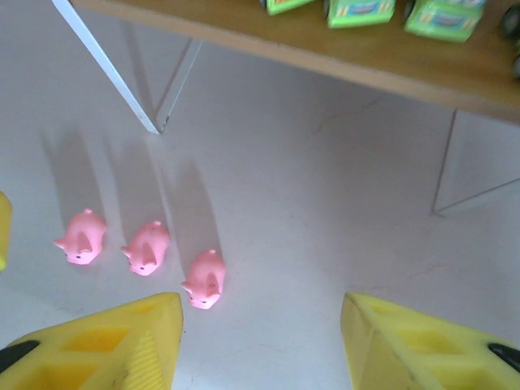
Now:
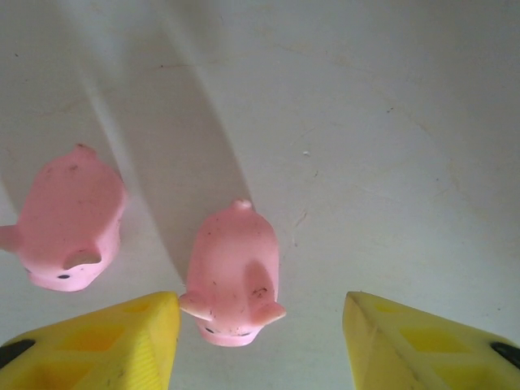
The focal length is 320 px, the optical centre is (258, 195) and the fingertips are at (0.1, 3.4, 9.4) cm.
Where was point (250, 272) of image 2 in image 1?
[209, 277]
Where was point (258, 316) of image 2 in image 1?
[209, 294]
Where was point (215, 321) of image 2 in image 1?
[193, 293]
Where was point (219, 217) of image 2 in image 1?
[202, 254]
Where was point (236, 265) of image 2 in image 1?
[204, 273]
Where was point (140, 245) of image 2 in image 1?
[171, 261]
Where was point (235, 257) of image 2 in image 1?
[204, 270]
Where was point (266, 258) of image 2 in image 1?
[216, 273]
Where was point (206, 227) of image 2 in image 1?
[196, 257]
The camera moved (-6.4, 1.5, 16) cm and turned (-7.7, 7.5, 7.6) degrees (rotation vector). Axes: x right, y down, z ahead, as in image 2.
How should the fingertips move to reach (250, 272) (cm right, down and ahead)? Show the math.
In image 1: (209, 277)
Lens distortion: small
Corrected for the turn = (209, 277) rotated by (7.7, -7.5, -7.6) degrees = (176, 243)
Disparity in x = 176 − 250 = -74 px
Pixels from centre = 176 − 258 = -82 px
Depth = (focal length × move right − pixels from centre × move ahead) / disparity = (320 × (-6.4) − (-82) × 16) / (-74) = (-2048 − (-1312)) / (-74) = -736 / (-74) = 9.9 cm
Right of the camera = (x − centre x) × depth / focal length = (250 − 258) × 9.9 / 320 = -0.2 cm
Down from the camera = (y − centre y) × depth / focal length = (272 − 195) × 9.9 / 320 = 2.4 cm
Offset = (right, down, depth) − fingertips = (-0.2, 2.4, 9.9) − (0.1, 3.4, 9.4) = (-0.3, -1.0, 0.5) cm
Is that point where the fingertips would close? maybe
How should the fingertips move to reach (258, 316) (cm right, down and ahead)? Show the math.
In image 1: (209, 294)
Lens distortion: small
Corrected for the turn = (209, 294) rotated by (7.7, -7.5, -7.6) degrees = (178, 259)
Disparity in x = 178 − 258 = -80 px
Pixels from centre = 178 − 258 = -80 px
Depth = (focal length × move right − pixels from centre × move ahead) / disparity = (320 × (-6.4) − (-80) × 16) / (-80) = (-2048 − (-1280)) / (-80) = -768 / (-80) = 9.6 cm
Right of the camera = (x − centre x) × depth / focal length = (258 − 258) × 9.6 / 320 = 0.0 cm
Down from the camera = (y − centre y) × depth / focal length = (316 − 195) × 9.6 / 320 = 3.6 cm
Offset = (right, down, depth) − fingertips = (0.0, 3.6, 9.6) − (0.1, 3.4, 9.4) = (-0.1, 0.2, 0.2) cm
Is that point where the fingertips would close? yes
